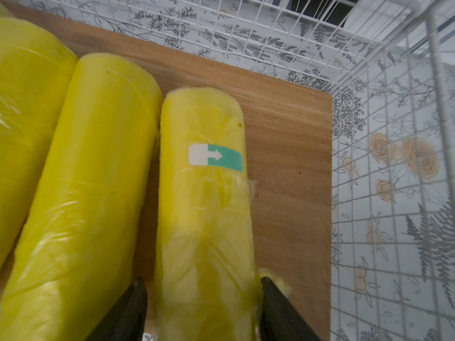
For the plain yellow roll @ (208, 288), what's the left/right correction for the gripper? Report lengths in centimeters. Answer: 0.2 centimeters to the right
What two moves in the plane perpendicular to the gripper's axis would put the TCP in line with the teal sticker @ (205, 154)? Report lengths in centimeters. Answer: 0.1 centimeters to the right; 5.5 centimeters up
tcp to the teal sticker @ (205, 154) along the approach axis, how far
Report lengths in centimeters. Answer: 2.3 centimeters
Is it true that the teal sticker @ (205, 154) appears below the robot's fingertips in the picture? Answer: no
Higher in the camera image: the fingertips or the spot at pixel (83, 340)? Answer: the fingertips
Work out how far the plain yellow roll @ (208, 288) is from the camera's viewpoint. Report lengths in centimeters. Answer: 7.8 centimeters
